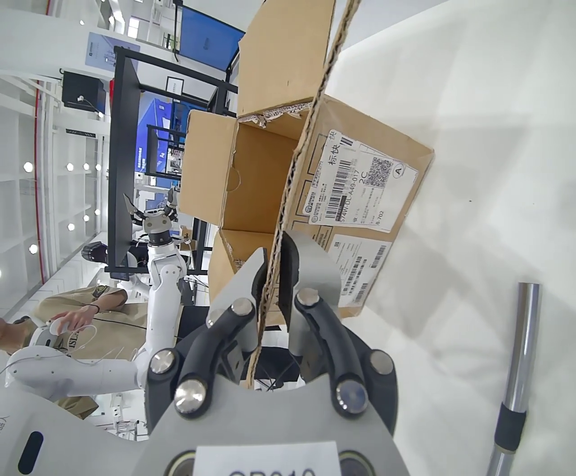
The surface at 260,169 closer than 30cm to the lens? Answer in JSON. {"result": false}
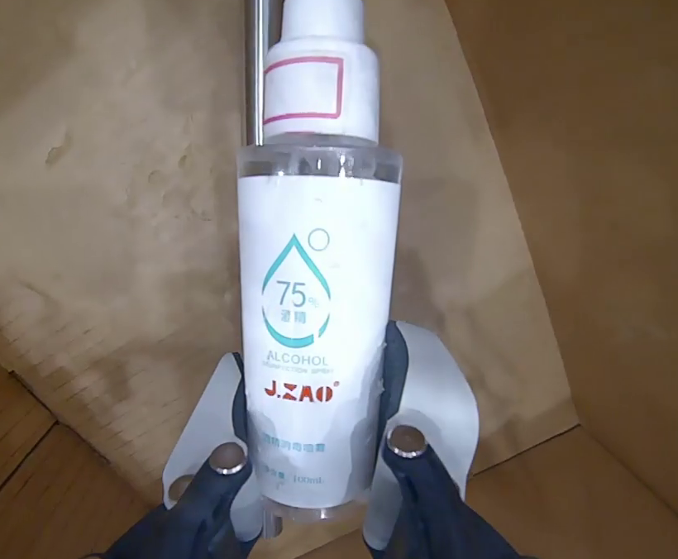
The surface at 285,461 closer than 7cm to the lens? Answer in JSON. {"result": false}
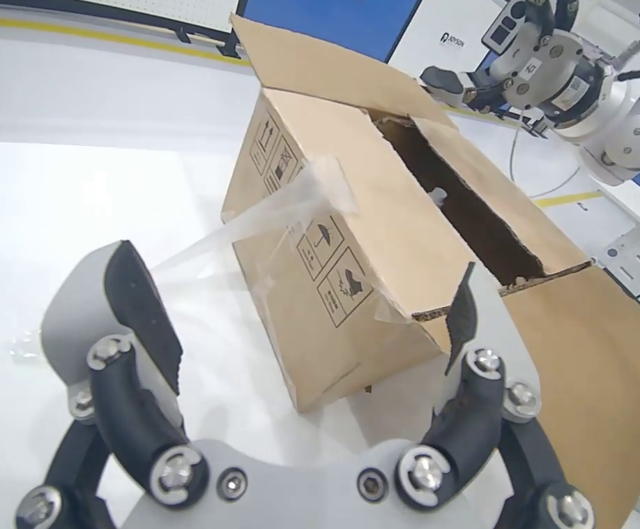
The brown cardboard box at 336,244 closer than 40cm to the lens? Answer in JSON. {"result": true}
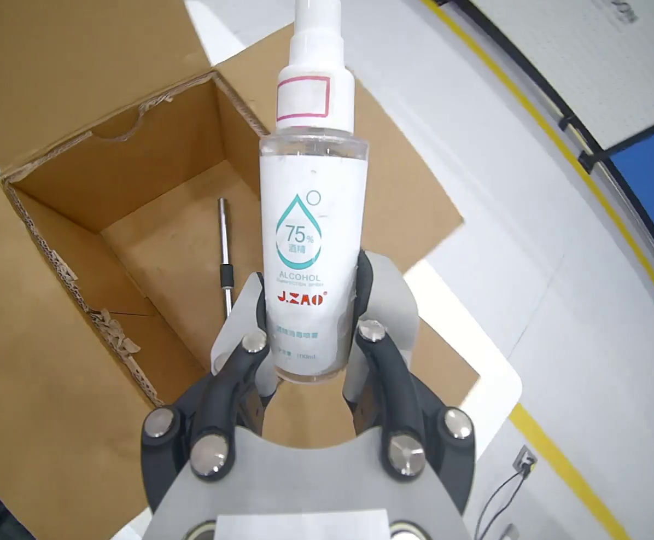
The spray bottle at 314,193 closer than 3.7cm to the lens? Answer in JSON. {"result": false}
